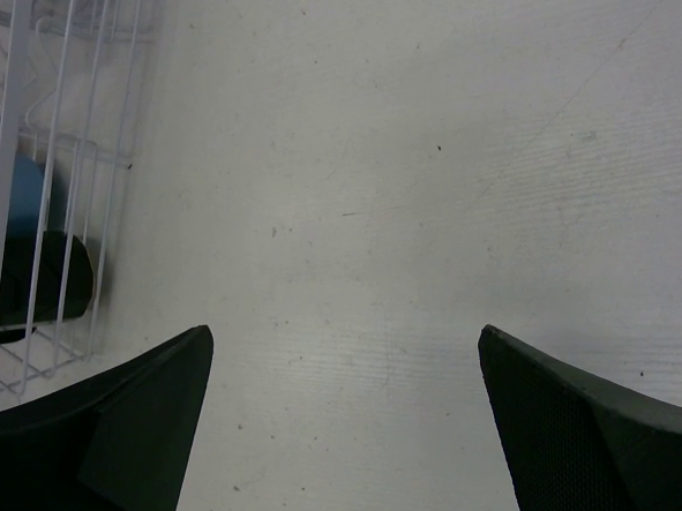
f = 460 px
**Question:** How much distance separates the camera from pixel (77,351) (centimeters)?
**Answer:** 45.4 cm, roughly.

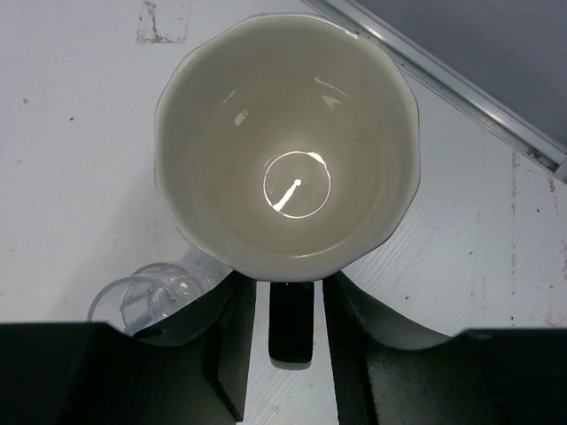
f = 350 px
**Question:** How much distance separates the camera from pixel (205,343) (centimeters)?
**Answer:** 7.0 cm, roughly.

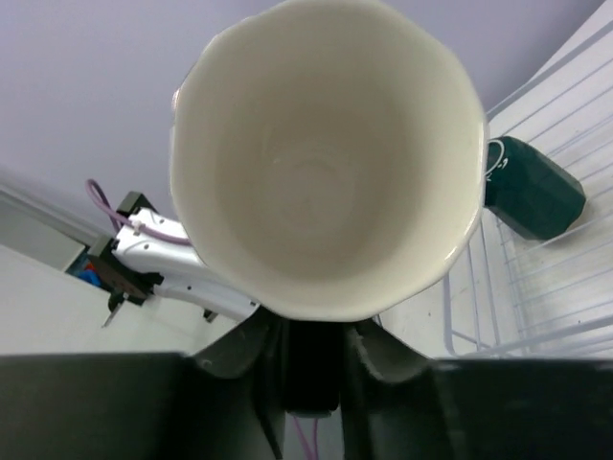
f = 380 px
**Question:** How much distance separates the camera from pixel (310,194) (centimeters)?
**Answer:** 13.6 cm, roughly.

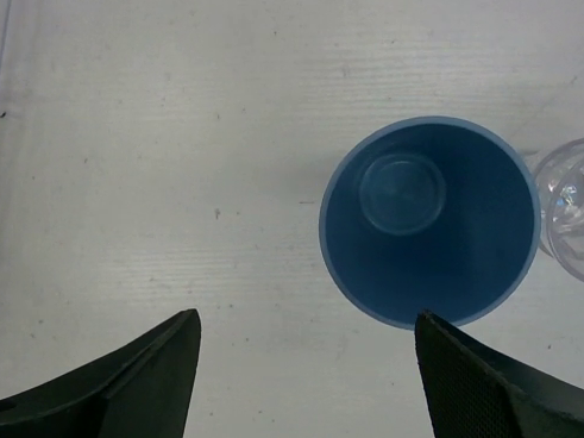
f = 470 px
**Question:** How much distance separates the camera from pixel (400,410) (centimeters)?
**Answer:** 33.5 cm, roughly.

